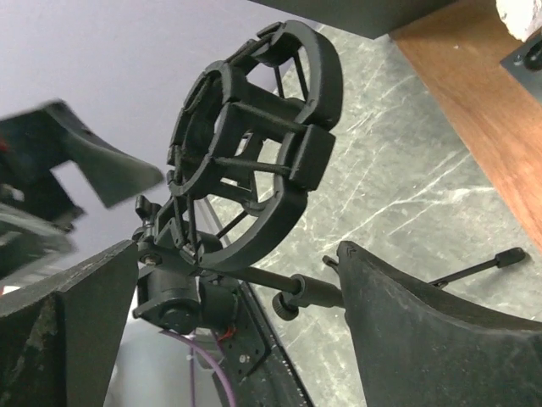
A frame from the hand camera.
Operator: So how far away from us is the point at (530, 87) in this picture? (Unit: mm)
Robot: roughly 330 mm
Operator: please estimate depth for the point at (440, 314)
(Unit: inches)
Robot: roughly 3.0 in
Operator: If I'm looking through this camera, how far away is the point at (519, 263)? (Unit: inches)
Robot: roughly 12.1 in
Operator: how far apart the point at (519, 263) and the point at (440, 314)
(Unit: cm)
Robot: roughly 28.7 cm
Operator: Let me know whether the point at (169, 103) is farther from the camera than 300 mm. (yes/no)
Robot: yes
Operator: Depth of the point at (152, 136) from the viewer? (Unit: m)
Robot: roughly 0.650 m
